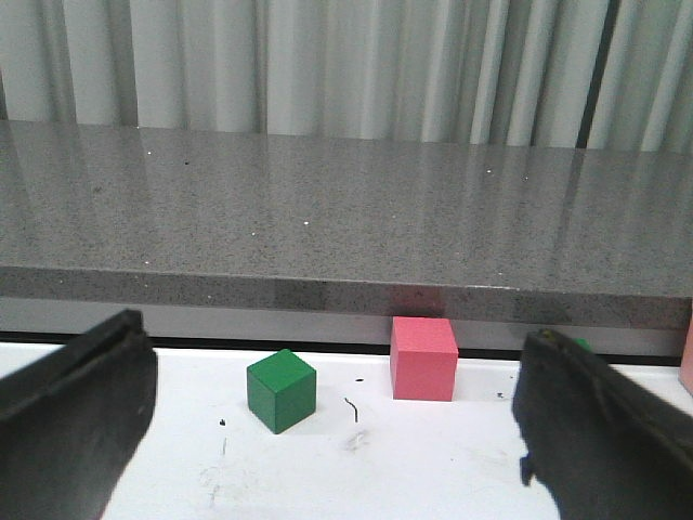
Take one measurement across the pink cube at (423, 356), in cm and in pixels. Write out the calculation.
Physical size ≈ 8.0 cm
Edge pixels: (421, 398), (425, 318)
Apparent size = √((425 - 421)² + (398 - 318)²) = 80 px
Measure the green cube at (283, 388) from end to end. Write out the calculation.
Physical size ≈ 7.4 cm
Edge pixels: (249, 408), (314, 370)
Apparent size = √((314 - 249)² + (408 - 370)²) = 75 px
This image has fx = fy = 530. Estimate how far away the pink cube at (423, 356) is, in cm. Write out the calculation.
Depth = focal length · physical size / apparent size = 530 · 8.0 / 80 = 53.0 cm
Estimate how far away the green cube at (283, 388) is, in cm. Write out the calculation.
Depth = focal length · physical size / apparent size = 530 · 7.4 / 75 = 52.3 cm
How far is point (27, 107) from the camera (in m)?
1.117
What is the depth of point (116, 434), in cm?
8.6
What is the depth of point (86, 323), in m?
0.594
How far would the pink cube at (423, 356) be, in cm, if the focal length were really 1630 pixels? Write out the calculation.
Depth = focal length · physical size / apparent size = 1630 · 8.0 / 80 = 163.0 cm
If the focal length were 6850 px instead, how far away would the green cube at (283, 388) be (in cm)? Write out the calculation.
Depth = focal length · physical size / apparent size = 6850 · 7.4 / 75 = 675.9 cm
